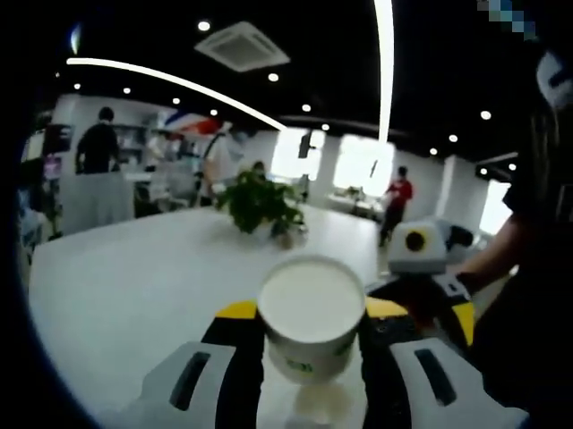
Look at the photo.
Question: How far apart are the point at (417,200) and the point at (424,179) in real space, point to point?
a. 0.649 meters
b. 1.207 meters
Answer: a. 0.649 meters

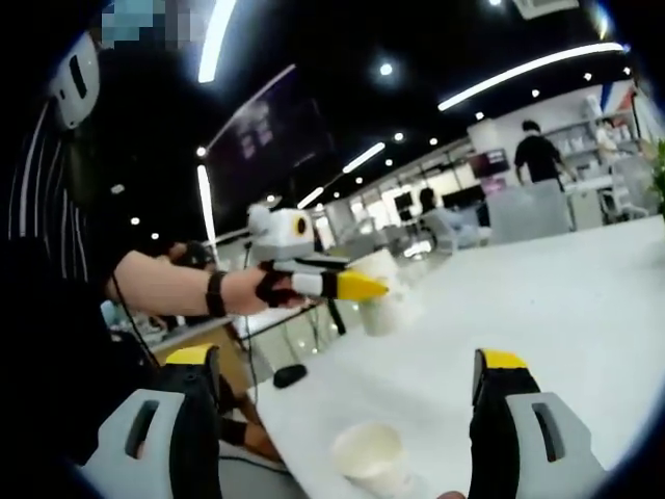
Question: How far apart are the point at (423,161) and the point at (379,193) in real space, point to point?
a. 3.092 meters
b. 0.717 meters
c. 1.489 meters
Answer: c. 1.489 meters

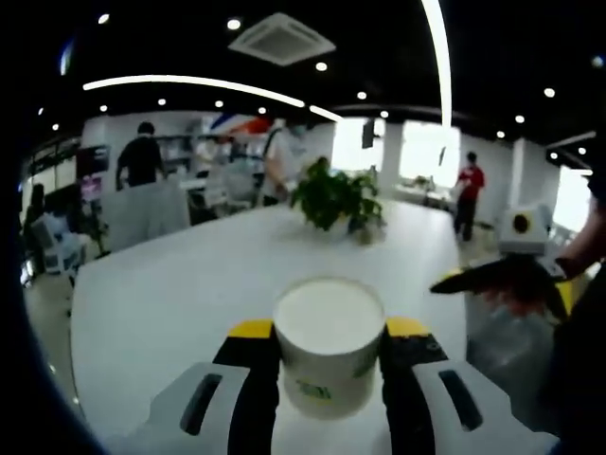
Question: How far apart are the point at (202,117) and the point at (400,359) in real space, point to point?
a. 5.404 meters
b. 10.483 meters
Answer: a. 5.404 meters

